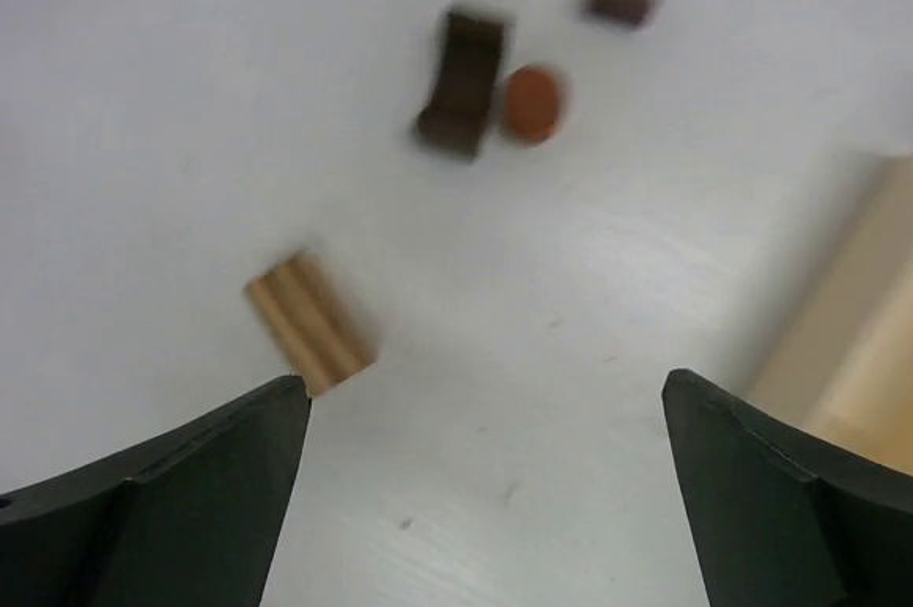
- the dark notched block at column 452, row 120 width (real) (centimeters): 2.7
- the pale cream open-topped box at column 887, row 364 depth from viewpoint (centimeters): 30.5
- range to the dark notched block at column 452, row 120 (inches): 11.0
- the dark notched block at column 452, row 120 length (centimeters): 6.1
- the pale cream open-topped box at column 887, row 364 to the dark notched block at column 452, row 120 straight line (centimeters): 24.2
